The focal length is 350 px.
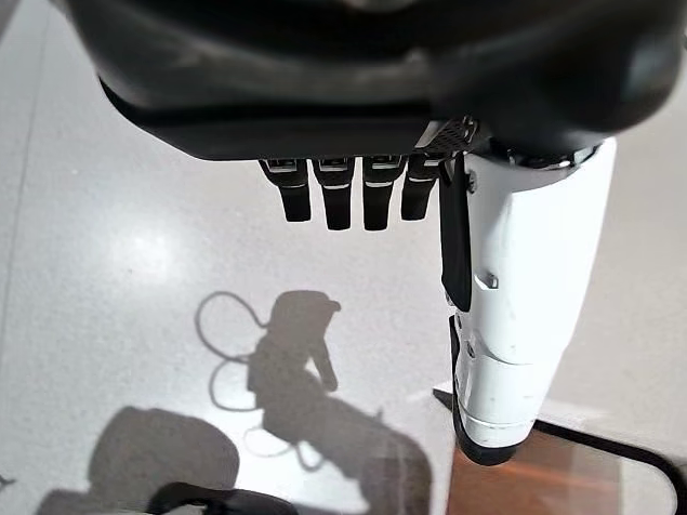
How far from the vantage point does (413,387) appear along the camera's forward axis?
1.666 feet

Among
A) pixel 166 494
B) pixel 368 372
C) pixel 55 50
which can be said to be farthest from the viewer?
pixel 55 50

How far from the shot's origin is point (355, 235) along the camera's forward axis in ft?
1.946

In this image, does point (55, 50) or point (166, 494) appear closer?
point (166, 494)

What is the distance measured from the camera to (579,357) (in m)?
0.583

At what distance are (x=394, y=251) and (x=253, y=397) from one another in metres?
0.310

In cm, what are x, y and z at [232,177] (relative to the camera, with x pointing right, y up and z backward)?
(-18.7, 13.4, -59.3)

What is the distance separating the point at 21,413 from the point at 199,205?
0.338 m

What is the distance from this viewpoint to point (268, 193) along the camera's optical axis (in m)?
0.596

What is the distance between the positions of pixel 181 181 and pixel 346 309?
339 mm

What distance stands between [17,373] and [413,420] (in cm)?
50.5

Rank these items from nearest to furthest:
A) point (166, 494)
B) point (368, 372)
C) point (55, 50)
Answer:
1. point (166, 494)
2. point (368, 372)
3. point (55, 50)

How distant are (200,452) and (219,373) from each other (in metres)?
0.091

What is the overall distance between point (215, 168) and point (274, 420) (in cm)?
40.6

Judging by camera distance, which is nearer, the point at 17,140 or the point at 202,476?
the point at 202,476

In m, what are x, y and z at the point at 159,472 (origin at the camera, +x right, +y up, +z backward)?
(-0.214, -0.250, -0.416)

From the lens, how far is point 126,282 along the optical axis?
49.7 cm

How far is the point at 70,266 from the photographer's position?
0.494 meters

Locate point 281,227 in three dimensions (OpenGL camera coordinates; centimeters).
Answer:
(-10.1, 4.8, -57.4)

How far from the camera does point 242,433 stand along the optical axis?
17.56 inches

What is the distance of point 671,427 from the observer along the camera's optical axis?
562mm

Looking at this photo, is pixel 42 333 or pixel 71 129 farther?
pixel 71 129

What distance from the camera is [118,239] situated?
51.9 centimetres
